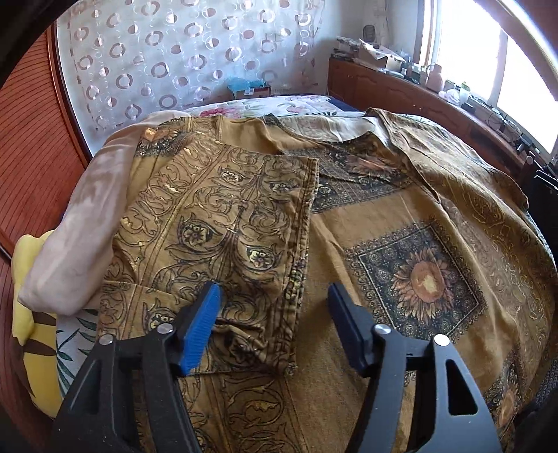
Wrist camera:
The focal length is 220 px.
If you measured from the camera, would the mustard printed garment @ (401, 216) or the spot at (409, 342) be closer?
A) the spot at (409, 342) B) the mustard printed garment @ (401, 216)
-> A)
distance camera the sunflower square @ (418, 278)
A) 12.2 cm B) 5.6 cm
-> A)
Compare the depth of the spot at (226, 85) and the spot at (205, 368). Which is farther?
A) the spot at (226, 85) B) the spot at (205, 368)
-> A)
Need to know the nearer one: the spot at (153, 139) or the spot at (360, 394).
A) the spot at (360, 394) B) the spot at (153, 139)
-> A)
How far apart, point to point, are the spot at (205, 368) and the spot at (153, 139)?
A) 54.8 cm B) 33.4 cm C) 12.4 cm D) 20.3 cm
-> D)
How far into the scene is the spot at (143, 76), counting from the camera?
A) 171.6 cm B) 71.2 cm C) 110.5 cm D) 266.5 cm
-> C)
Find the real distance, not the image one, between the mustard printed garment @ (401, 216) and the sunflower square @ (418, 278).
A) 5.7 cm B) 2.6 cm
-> A)
